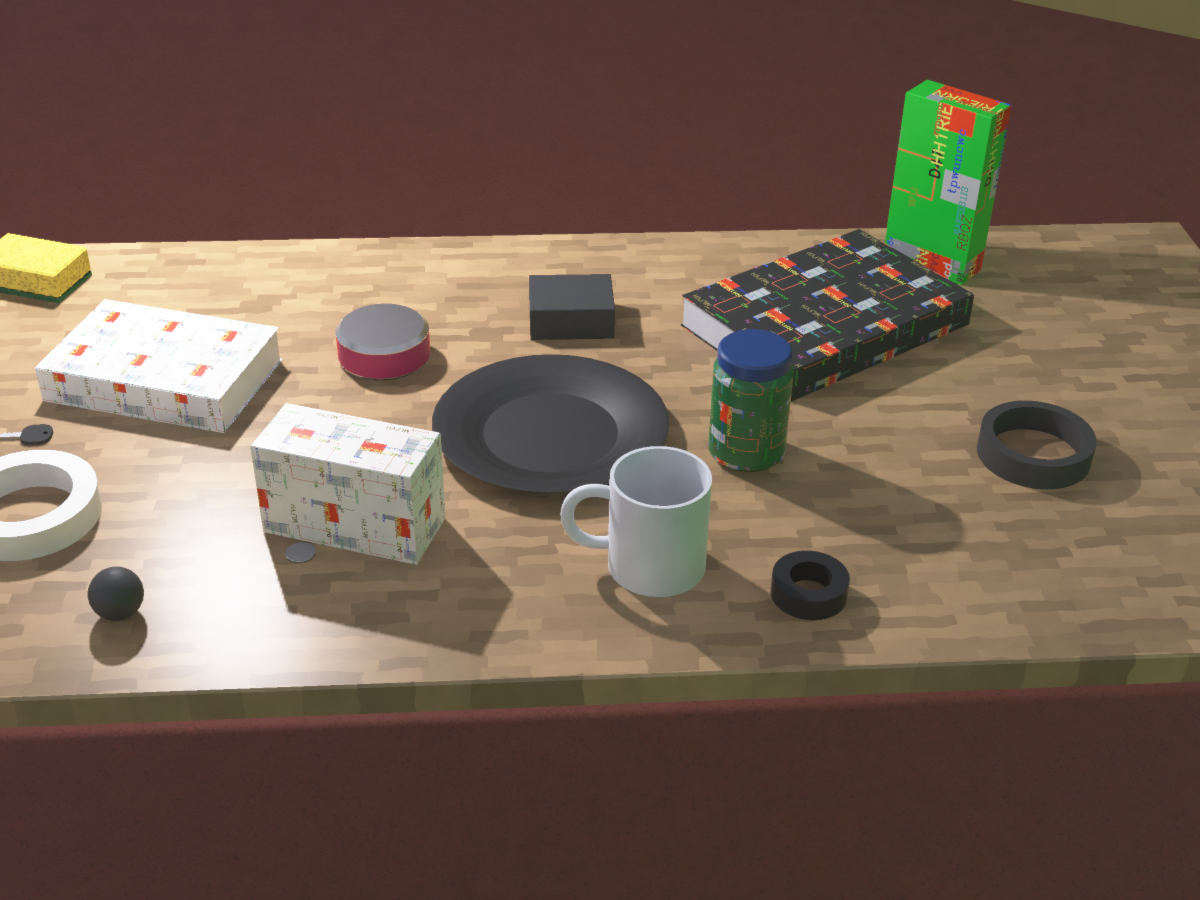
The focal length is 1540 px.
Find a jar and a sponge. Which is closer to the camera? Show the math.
Jar: at (750, 400), depth ≈ 124.2 cm
Sponge: at (41, 268), depth ≈ 148.4 cm
Depths: 124.2 < 148.4
Answer: jar
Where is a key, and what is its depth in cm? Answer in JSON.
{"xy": [31, 434], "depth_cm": 131.5}
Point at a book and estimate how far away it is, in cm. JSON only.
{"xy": [833, 307], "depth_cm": 144.4}
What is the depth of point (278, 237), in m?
2.933
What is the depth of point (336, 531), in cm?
119.5
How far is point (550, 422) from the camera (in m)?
1.340
